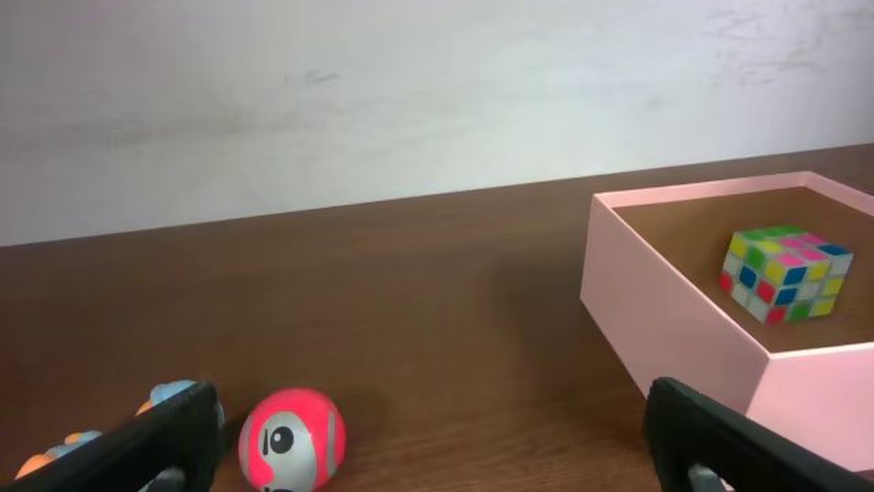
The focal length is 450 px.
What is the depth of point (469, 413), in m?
0.299
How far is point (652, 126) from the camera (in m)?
0.639
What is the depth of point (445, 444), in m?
0.279
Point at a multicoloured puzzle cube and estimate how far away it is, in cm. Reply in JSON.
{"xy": [784, 267], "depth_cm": 31.8}
